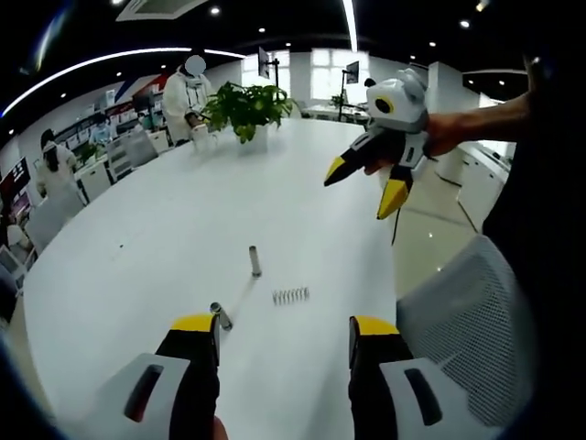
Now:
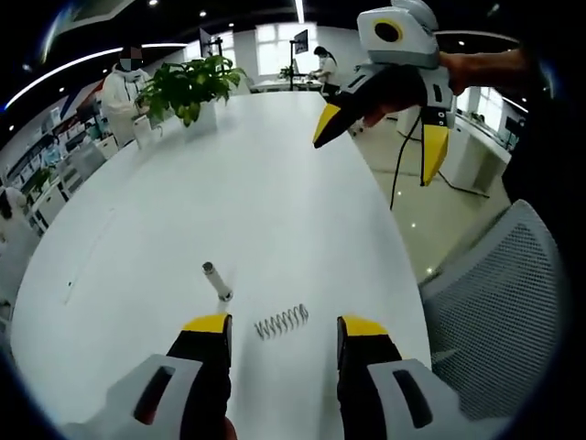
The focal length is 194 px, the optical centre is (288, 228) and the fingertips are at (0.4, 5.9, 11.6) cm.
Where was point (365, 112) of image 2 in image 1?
[366, 164]
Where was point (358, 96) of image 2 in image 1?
[360, 153]
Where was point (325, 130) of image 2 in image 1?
[333, 175]
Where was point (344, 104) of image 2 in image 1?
[348, 159]
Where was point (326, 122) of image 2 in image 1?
[334, 169]
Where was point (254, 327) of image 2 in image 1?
[271, 294]
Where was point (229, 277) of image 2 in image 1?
[262, 262]
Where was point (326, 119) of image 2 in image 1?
[334, 167]
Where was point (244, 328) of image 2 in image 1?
[265, 295]
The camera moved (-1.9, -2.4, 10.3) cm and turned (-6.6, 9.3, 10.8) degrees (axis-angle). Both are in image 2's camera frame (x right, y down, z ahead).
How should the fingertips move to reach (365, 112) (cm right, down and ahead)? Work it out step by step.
In image 1: (366, 164)
Lens distortion: too large to triangulate
Depth by eye: about 17.4 cm
Right of the camera: about 8.5 cm
Down from the camera: about -12.8 cm
From the fingertips = (right, down, depth) - fingertips = (8.5, -12.8, 17.4) - (0.4, 5.9, 11.6) = (8.1, -18.7, 5.8) cm
Between the fingers? no
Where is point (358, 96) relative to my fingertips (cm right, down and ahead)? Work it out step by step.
In image 1: (360, 153)
Lens distortion: too large to triangulate
Depth by eye: about 15.2 cm
Right of the camera: about 7.0 cm
Down from the camera: about -13.1 cm
From the fingertips = (right, down, depth) - fingertips = (7.0, -13.1, 15.2) - (0.4, 5.9, 11.6) = (6.6, -19.0, 3.6) cm
Between the fingers? no
